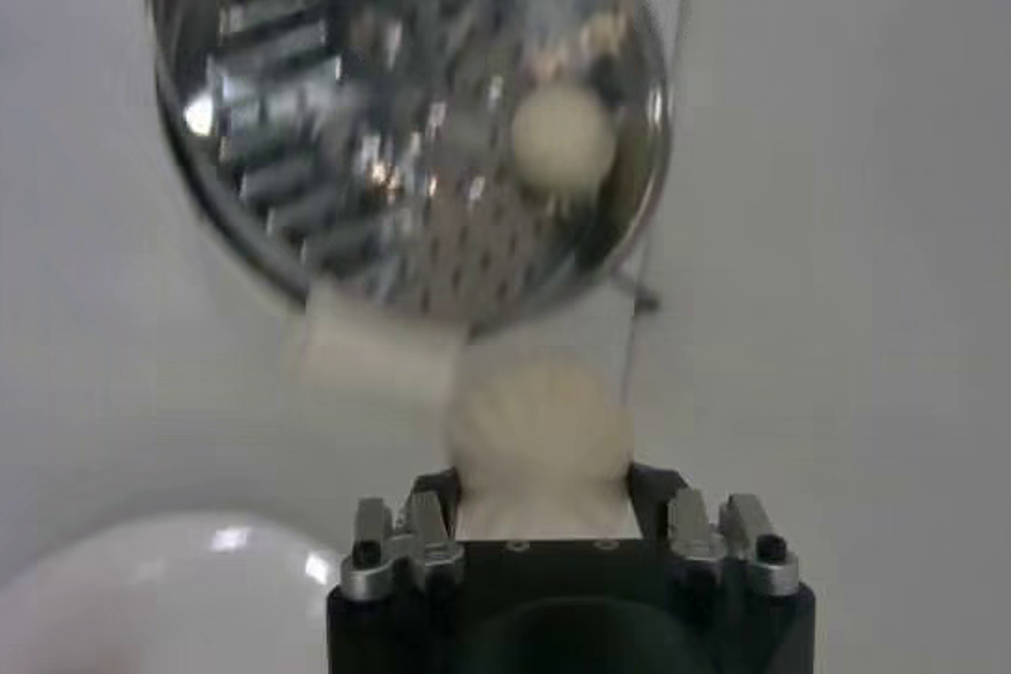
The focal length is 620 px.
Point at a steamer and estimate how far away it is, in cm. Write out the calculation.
Pixel: (407, 148)
Opposite edges: (178, 162), (668, 162)
Apparent size = 668 - 178 = 490 px
Physical size ~ 28.4 cm
Distance = focal length * physical size / apparent size = 620 * 28.4 / 490 = 35.9 cm
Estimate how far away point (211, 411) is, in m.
0.46
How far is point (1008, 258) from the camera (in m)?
0.72
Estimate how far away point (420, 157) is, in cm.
39.4
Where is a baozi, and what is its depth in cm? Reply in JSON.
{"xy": [538, 426], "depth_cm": 23.3}
